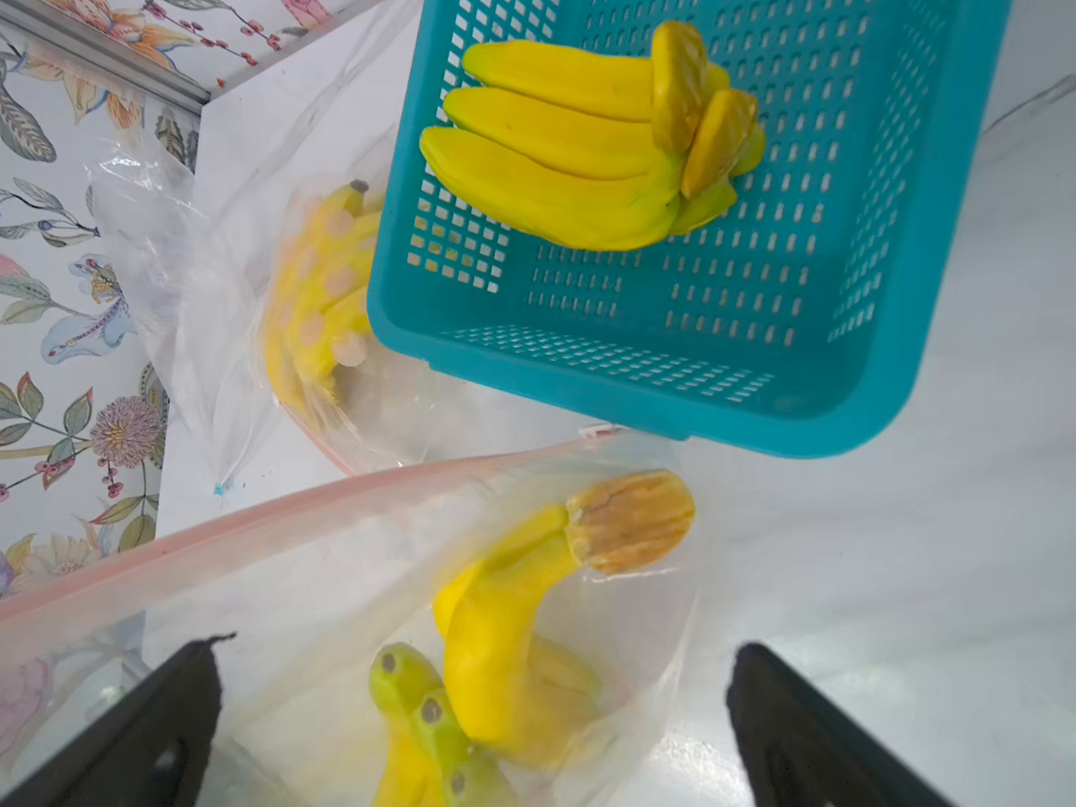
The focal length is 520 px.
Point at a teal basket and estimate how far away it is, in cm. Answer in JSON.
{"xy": [749, 333], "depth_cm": 28.5}
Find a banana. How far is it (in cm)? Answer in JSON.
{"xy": [582, 213], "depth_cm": 27.3}
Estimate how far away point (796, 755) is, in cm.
7.9
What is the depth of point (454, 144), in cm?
29.9
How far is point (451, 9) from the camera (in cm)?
30.8
